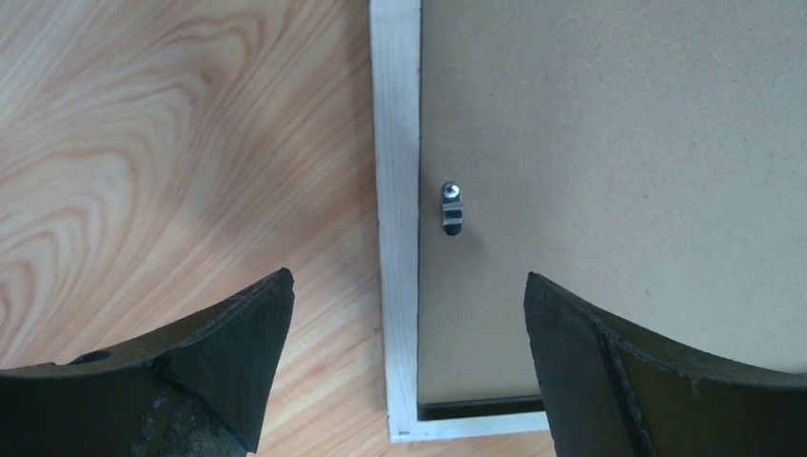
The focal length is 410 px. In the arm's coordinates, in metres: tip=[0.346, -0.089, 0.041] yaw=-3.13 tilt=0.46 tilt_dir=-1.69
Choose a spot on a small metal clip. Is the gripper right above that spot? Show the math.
Small metal clip: at (452, 190)
Spot straight below the gripper: (404, 258)
Error right in the image ~ 0.018 m
Error up in the image ~ 0.025 m
Image right, in the arm's axes = (cos(yaw), sin(yaw)) = (cos(-3.13), sin(-3.13)) = (-1.000, -0.012)
Image up, in the arm's axes = (-sin(yaw), cos(yaw)) = (0.012, -1.000)
Move = error right * image right + error up * image up = 0.018 * (-1.000, -0.012) + 0.025 * (0.012, -1.000) = (-0.018, -0.025) m
Goal = tip + move = (0.346, -0.089) + (-0.018, -0.025) = (0.328, -0.114) m
Distance to move = sqrt((-0.018)**2 + (-0.025)**2) = 0.031 m
Lined up (within 0.02 m)? 0.031 >= 0.02, so no
